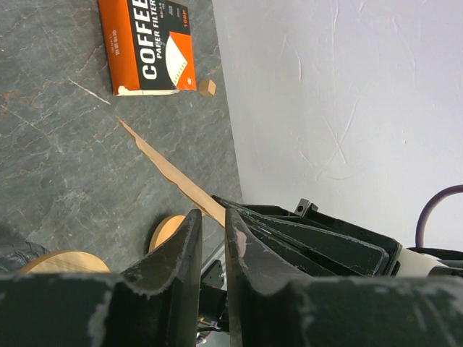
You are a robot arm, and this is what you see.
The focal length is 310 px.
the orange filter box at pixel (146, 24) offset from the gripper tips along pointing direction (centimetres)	34
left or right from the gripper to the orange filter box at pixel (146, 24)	left
